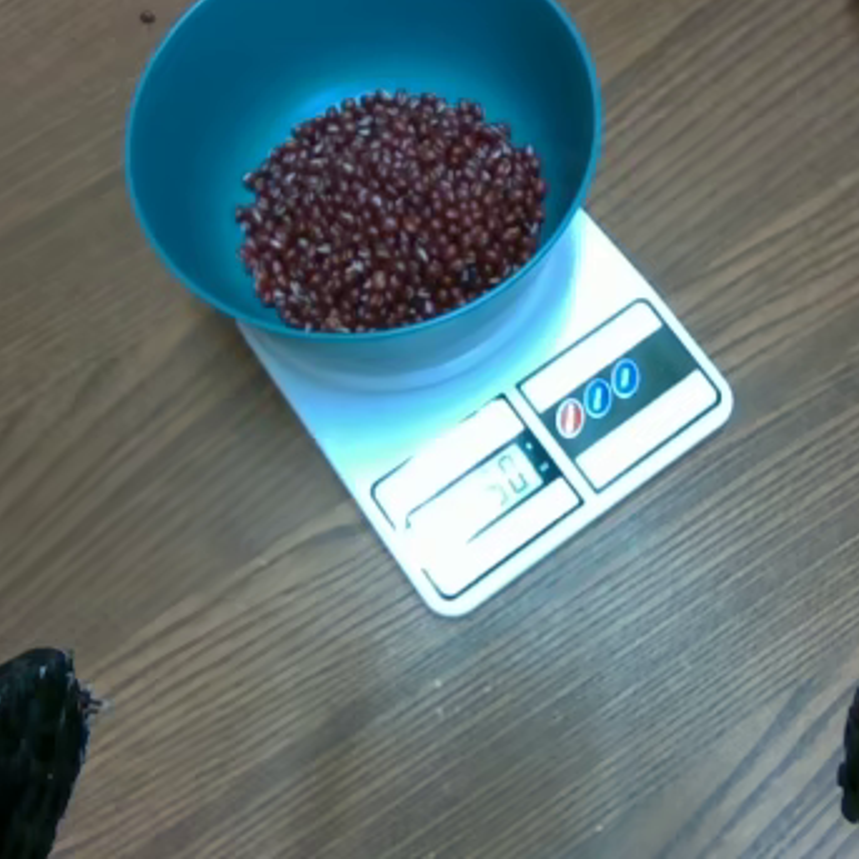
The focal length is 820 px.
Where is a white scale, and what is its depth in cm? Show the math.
Location: (489, 449)
Edges: (341, 480), (640, 274)
Span in the image = sqrt((640 - 341)^2 + (480 - 274)^2) = 363 px
True span: about 15.3 cm
Depth = focal length * true span / span in the image = 820 * 15.3 / 363 = 34.6 cm
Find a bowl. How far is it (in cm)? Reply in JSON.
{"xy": [316, 31], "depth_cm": 33.4}
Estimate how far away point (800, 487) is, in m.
0.34
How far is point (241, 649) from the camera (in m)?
0.33
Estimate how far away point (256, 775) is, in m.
0.32
